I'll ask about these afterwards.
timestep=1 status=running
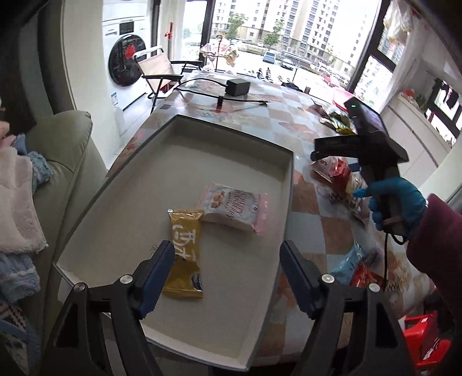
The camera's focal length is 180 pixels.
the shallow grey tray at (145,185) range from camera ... 21.8 cm
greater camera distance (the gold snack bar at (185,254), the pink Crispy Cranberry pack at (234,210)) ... the pink Crispy Cranberry pack
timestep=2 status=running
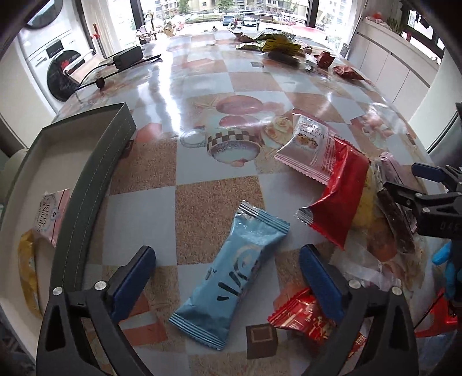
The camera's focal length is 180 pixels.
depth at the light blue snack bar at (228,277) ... 9.2 cm
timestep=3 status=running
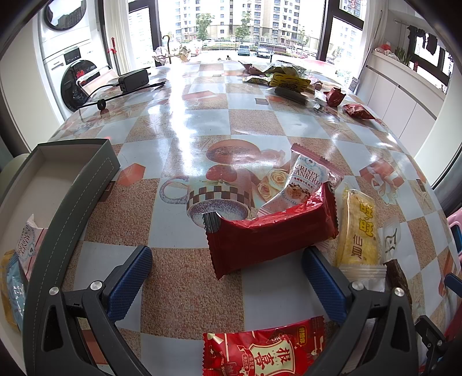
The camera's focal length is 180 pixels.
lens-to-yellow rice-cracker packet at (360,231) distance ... 10.4 cm
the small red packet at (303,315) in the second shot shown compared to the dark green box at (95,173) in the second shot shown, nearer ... the small red packet
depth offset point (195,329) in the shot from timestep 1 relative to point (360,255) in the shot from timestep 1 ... -6.1 cm
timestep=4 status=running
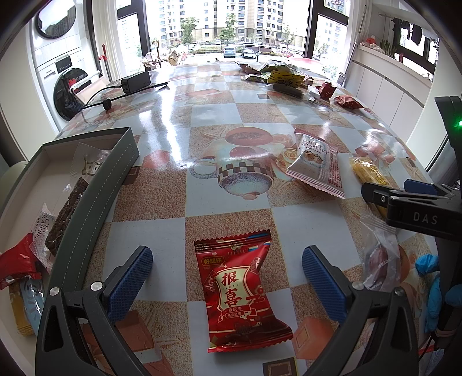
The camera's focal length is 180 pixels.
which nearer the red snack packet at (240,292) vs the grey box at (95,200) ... the red snack packet
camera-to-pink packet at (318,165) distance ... 14.0 cm
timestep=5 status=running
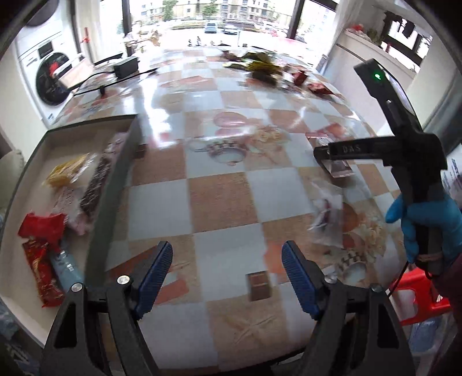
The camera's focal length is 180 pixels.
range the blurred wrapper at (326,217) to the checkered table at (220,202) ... 10.9 cm
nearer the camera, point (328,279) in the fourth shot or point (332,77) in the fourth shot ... point (328,279) in the fourth shot
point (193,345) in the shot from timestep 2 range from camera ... 8.4 cm
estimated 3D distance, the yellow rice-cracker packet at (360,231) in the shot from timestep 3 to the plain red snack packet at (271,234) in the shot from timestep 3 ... 7.6 cm
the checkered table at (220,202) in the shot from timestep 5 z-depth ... 17.7 cm
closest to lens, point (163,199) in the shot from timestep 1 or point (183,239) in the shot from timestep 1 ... point (183,239) in the shot from timestep 1
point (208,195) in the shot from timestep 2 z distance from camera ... 13.2 cm
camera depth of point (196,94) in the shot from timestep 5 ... 27.1 cm
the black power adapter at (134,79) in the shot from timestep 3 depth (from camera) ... 29.8 cm
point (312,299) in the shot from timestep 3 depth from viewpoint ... 9.2 cm
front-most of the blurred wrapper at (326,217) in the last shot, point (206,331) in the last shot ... point (206,331) in the last shot
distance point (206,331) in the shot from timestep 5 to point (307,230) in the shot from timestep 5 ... 13.9 cm
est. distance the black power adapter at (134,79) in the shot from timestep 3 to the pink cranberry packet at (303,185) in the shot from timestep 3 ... 41.3 cm
